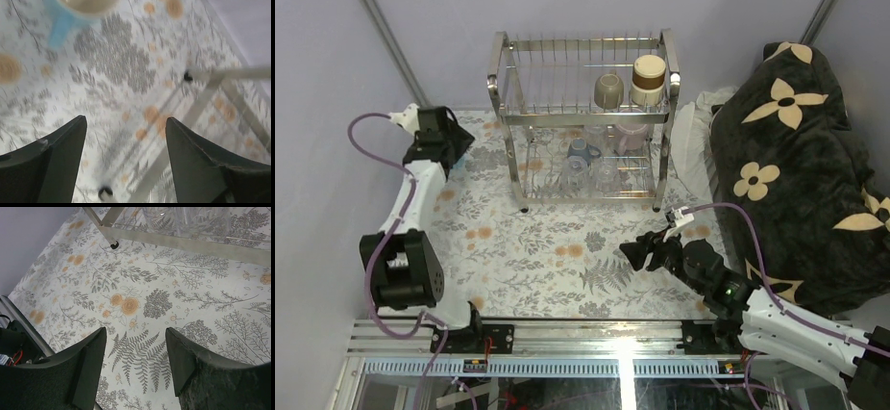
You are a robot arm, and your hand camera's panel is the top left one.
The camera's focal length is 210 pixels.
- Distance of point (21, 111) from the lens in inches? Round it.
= 11
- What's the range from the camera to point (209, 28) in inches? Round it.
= 17
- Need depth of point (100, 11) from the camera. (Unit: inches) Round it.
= 9
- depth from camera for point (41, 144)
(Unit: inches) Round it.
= 4
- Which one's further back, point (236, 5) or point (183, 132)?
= point (236, 5)
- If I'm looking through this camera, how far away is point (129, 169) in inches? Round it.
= 14
